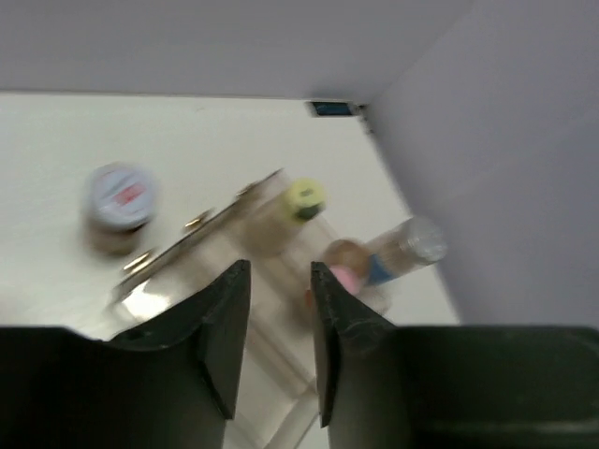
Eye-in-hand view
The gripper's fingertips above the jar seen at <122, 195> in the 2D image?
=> no
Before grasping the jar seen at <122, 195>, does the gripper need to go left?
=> yes
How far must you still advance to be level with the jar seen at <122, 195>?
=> roughly 6 inches
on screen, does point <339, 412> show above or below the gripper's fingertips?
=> below
